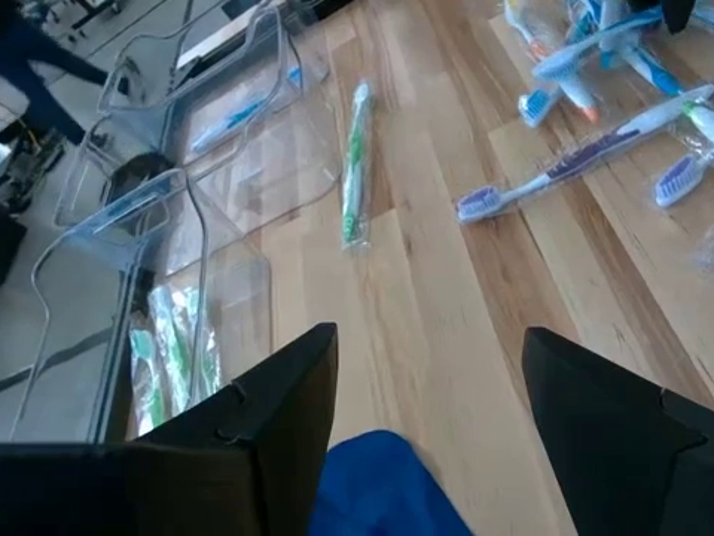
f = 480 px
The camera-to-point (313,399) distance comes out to 8.2 centimetres.
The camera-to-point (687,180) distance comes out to 26.4 centimetres.
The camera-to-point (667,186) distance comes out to 26.9 centimetres.
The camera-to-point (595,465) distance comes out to 7.3 centimetres.
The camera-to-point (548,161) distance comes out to 32.9 centimetres.
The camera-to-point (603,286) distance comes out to 26.4 centimetres.
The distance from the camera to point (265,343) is 38.1 centimetres.
